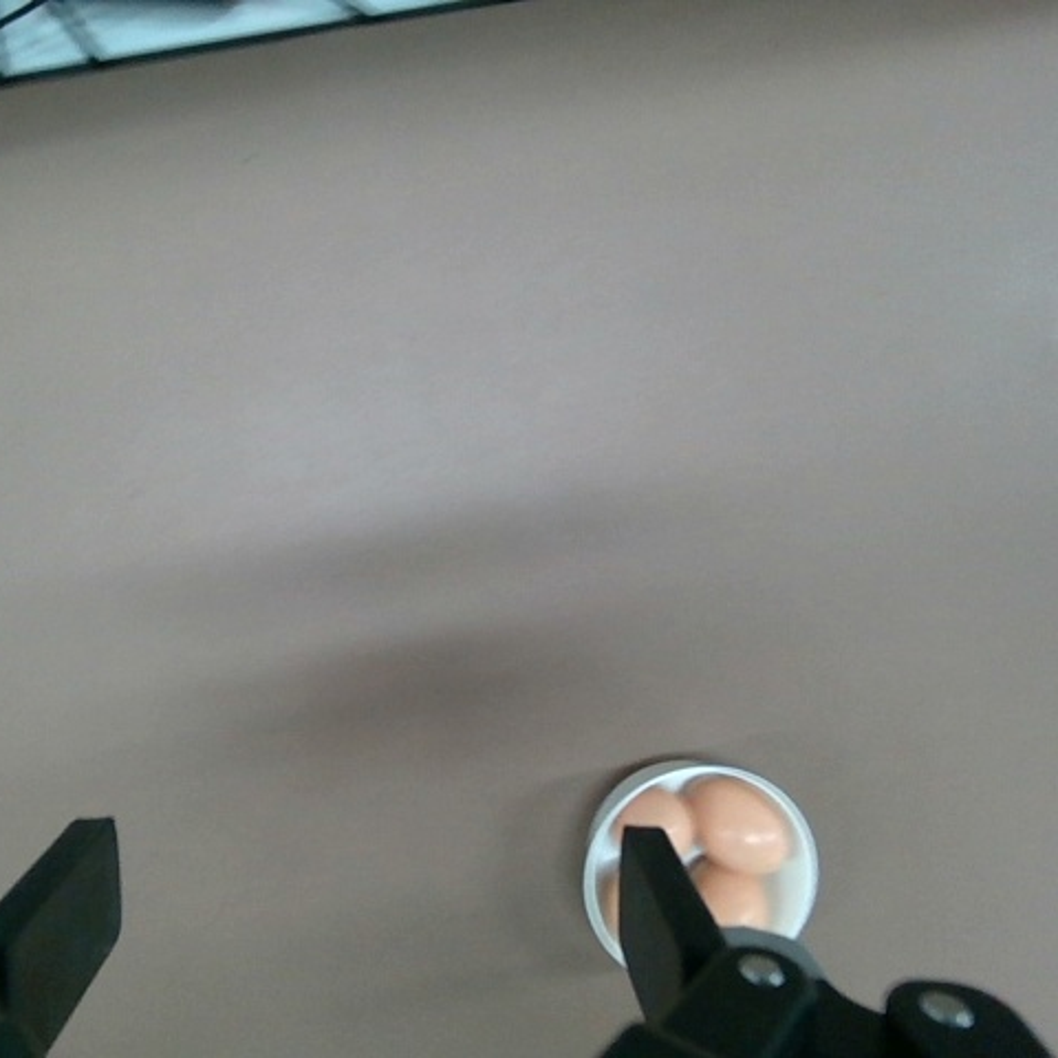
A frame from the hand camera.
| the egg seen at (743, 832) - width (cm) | 4 |
